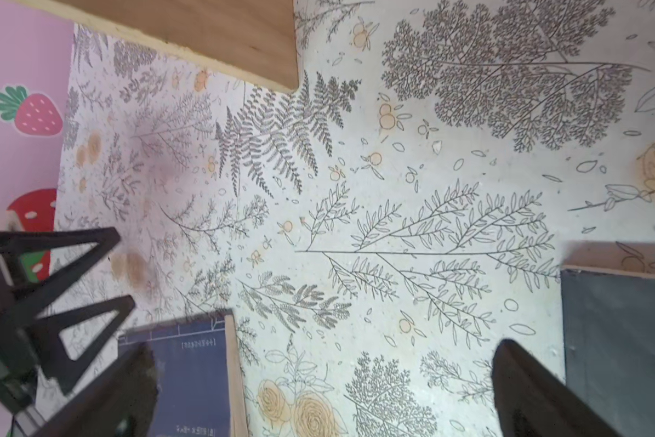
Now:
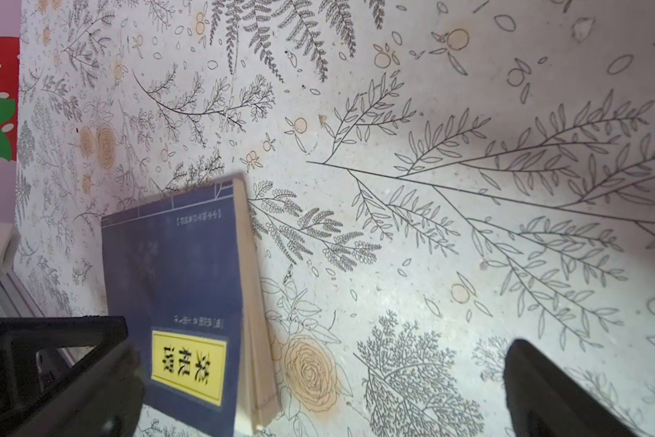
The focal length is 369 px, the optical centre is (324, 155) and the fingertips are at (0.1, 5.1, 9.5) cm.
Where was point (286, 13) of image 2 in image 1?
[271, 152]
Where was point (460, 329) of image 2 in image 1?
[410, 352]
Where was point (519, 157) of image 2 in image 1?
[420, 225]
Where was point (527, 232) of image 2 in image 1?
[434, 273]
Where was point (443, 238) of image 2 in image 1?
[388, 288]
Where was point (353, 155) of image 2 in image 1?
[325, 241]
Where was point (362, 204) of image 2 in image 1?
[335, 275]
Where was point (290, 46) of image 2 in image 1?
[276, 173]
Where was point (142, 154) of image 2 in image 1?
[167, 268]
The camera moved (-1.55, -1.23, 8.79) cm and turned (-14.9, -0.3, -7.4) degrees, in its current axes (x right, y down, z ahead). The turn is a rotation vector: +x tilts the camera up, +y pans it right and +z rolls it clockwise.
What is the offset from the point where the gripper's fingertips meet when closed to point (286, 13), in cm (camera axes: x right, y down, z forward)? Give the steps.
In image 1: (271, 152)
Lens distortion: small, but non-square pixels can throw off triangulation
Depth ~ 20.3 cm
Right of the camera ~ -2.1 cm
Down from the camera ~ -7.3 cm
From the fingertips = (right, down, depth) - fingertips = (-2.1, -7.3, 20.3) - (0.1, 5.1, 9.5) = (-2.2, -12.4, 10.8) cm
Between the fingers? no
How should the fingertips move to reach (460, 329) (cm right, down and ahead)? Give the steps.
In image 1: (410, 352)
Lens distortion: small
Without the rotation = (410, 352) rotated by (14.9, 0.3, 7.4) degrees = (386, 250)
Shift in y = 250 - 329 = -79 px
Pixels from centre = 250 - 155 = 95 px
Depth = (focal length * move down - pixels from centre * move ahead) / shift = (369 * (-1.23) - 95 * 8.79) / (-79) = (-453.87 - 835.05) / (-79) = -1288.92 / (-79) = 16.3 cm
Right of the camera ~ 6.0 cm
Down from the camera ~ 7.2 cm
From the fingertips = (right, down, depth) - fingertips = (6.0, 7.2, 16.3) - (0.1, 5.1, 9.5) = (5.9, 2.1, 6.8) cm
Between the fingers? no
